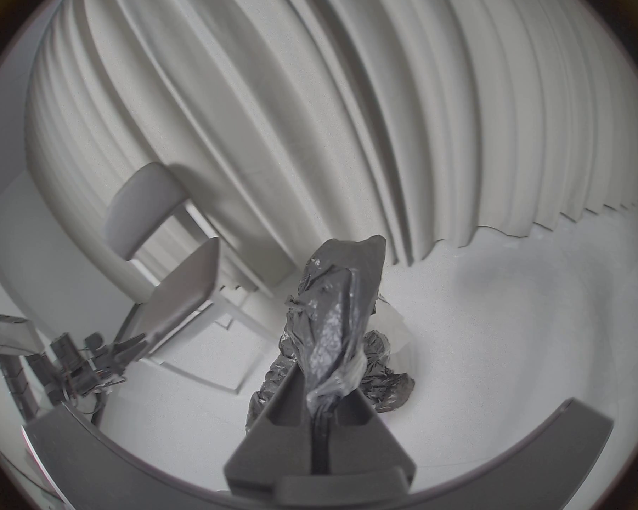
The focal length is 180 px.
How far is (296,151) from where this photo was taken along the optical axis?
18.48 inches

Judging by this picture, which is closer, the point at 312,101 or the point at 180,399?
the point at 312,101

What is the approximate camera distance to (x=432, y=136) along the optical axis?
414 mm

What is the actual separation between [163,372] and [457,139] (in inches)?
72.60

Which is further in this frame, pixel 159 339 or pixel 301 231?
pixel 301 231

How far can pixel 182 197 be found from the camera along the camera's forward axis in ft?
1.751

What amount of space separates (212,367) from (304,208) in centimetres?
87.5

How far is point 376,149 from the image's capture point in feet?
1.340

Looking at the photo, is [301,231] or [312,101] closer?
[312,101]

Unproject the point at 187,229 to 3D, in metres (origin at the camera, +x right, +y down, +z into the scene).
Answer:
(-0.596, -0.122, 0.721)

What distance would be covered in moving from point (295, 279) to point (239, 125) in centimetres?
72.1

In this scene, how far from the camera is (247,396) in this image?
0.571 m

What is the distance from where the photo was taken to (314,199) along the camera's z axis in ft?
1.827

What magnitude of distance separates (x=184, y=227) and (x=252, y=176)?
439mm

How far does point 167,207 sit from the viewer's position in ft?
1.702

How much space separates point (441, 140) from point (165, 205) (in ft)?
2.932

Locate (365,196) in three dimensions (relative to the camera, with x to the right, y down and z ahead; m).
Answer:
(0.140, -0.175, 0.531)

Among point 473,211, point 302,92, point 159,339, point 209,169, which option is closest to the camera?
point 159,339

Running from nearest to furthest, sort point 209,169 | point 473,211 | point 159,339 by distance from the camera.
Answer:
point 159,339 → point 473,211 → point 209,169

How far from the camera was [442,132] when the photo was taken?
1.276ft

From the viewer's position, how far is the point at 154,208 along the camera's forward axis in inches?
19.53

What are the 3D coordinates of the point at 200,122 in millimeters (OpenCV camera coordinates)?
(-347, -395, 411)

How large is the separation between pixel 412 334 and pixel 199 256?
2.367 feet
